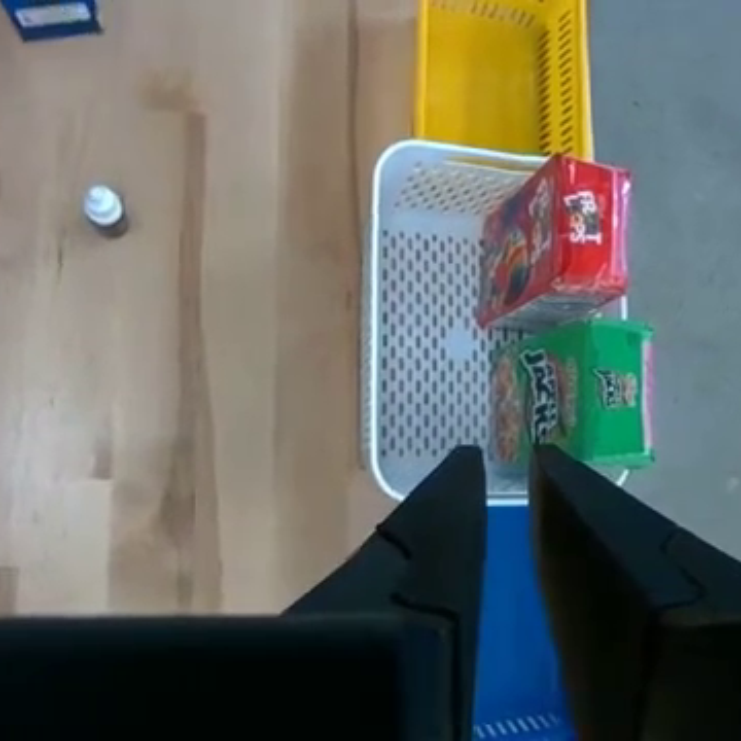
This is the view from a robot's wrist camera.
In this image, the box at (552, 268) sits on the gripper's right.
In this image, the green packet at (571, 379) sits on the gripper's right.
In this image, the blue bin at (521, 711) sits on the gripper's right.
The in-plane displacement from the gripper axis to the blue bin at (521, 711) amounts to 3.1 centimeters to the right and 29.9 centimeters down.
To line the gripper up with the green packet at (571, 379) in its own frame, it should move 4.9 centimeters to the right and 7.3 centimeters down.
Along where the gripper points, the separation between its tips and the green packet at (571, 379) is 22.7 centimeters.
